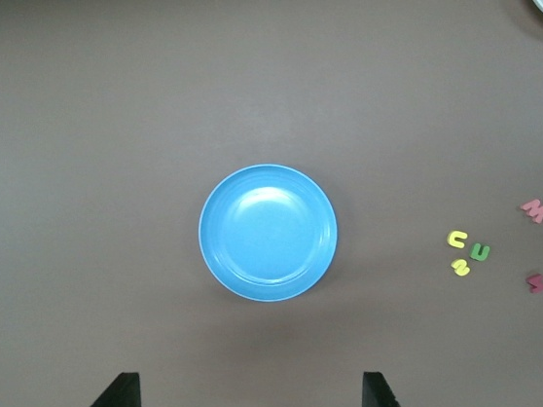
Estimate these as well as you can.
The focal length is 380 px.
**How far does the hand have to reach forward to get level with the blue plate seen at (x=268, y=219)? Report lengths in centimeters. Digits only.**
40.0

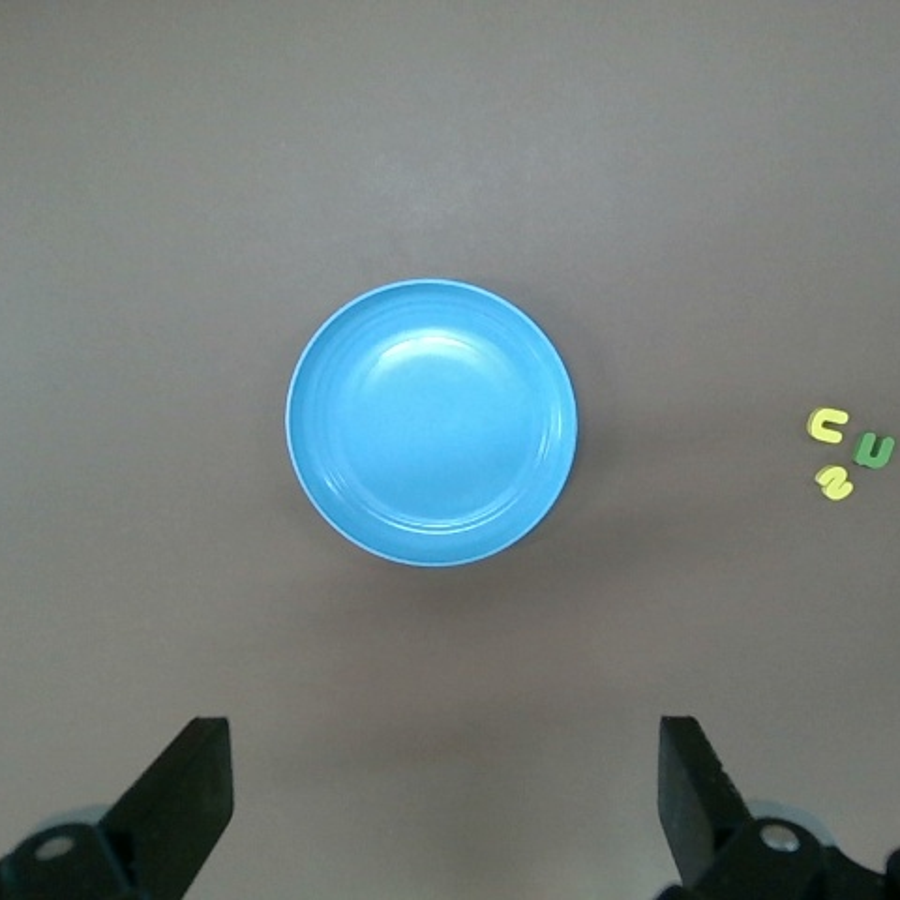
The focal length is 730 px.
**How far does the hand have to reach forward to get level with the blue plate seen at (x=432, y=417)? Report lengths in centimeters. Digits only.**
35.5

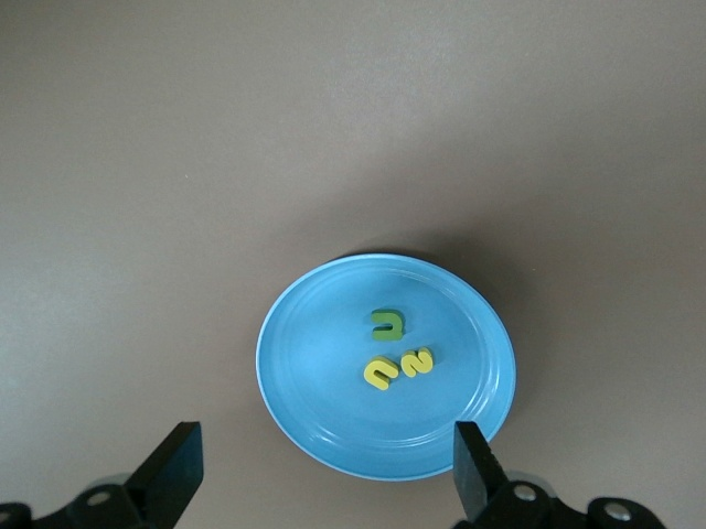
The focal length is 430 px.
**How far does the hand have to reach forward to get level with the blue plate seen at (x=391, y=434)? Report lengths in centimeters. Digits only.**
18.8

